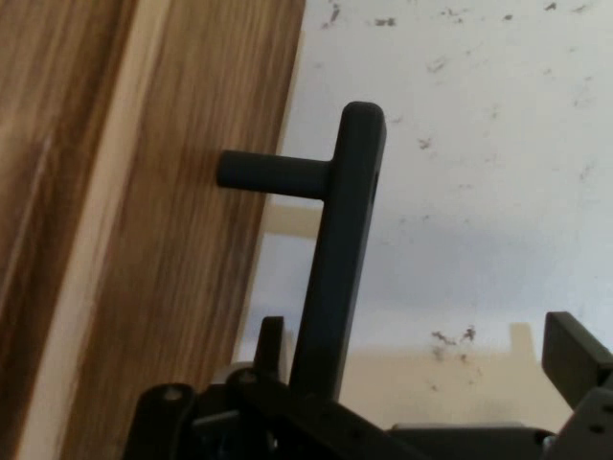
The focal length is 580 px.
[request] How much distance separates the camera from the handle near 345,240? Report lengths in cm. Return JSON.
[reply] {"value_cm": 18.1}
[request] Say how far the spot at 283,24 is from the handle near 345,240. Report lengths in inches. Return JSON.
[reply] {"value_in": 5.0}
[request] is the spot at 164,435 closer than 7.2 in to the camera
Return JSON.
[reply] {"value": true}
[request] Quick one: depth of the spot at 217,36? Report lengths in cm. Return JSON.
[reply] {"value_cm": 20.2}
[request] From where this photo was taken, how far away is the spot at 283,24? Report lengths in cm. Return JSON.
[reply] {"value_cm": 26.2}
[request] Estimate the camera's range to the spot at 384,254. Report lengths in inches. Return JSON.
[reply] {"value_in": 9.9}
